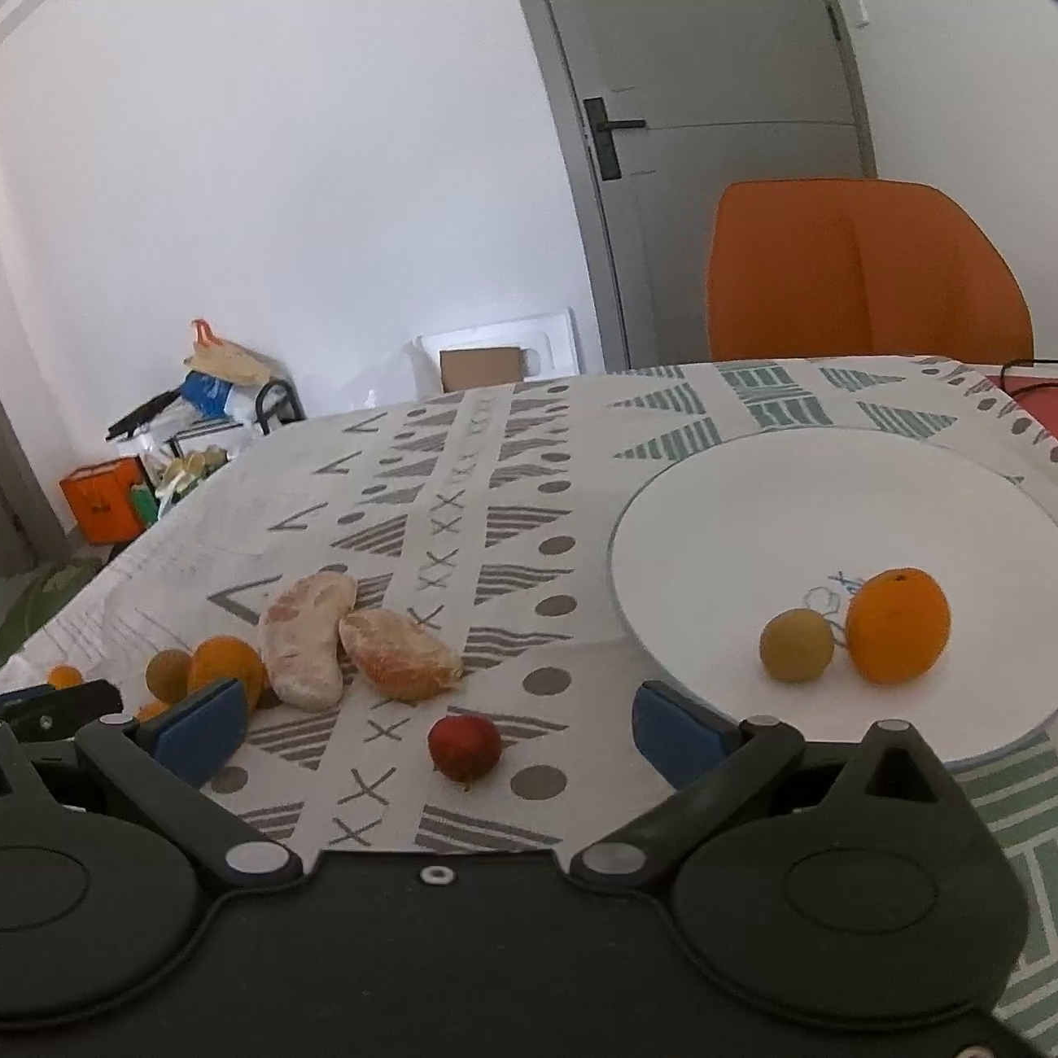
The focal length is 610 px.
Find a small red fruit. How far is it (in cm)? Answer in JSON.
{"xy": [462, 747], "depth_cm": 19.6}
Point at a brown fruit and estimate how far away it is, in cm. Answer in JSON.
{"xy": [797, 644], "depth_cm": 18.2}
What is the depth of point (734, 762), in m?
0.07
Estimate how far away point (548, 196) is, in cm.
143.9
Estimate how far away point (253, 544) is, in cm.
39.7
